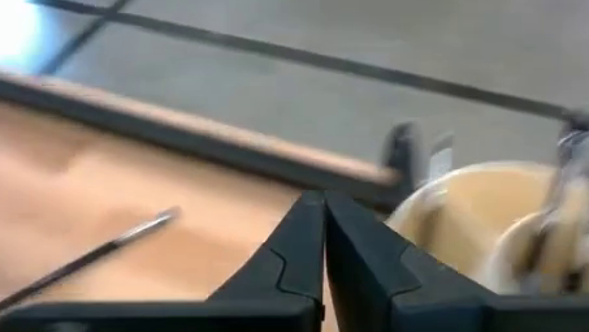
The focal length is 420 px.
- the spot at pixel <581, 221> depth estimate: 7.1 inches
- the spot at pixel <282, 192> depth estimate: 12.7 inches
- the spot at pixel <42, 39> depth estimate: 69.9 inches
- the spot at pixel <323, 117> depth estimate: 59.7 inches
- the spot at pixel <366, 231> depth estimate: 3.2 inches
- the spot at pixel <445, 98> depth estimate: 61.9 inches
